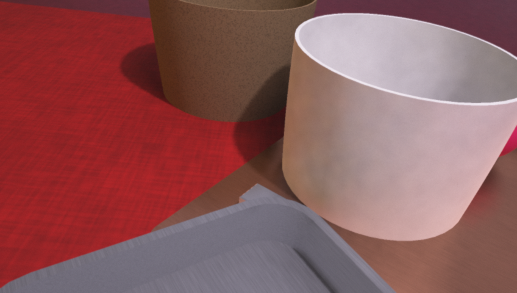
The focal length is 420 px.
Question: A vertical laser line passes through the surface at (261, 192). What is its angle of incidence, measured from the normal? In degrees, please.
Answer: Approx. 0°

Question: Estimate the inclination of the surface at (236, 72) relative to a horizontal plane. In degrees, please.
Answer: Approx. 83°

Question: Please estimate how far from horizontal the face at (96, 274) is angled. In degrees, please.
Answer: Approx. 90°

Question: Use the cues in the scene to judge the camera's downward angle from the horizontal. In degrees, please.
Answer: Approx. 34°

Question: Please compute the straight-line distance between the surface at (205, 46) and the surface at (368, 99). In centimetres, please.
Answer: Approx. 18.0 centimeters

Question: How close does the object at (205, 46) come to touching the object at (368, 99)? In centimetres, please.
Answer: Approx. 2.7 centimeters

